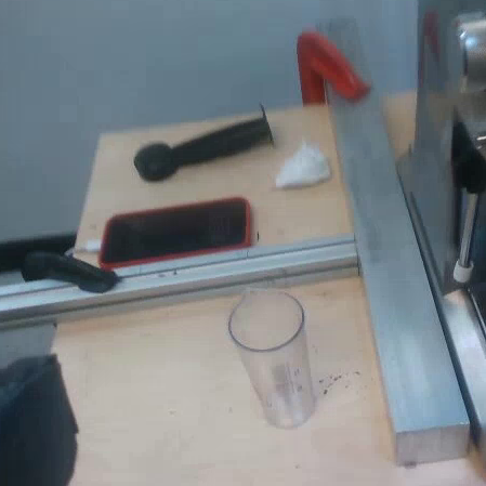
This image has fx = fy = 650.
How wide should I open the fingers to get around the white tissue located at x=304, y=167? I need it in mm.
54
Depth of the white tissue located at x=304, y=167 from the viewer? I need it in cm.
69.0
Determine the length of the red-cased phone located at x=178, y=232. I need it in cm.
15.1
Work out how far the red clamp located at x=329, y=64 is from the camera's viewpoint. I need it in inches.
29.2
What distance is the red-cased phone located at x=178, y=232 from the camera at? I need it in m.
0.658
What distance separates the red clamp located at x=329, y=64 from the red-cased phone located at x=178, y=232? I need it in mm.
259
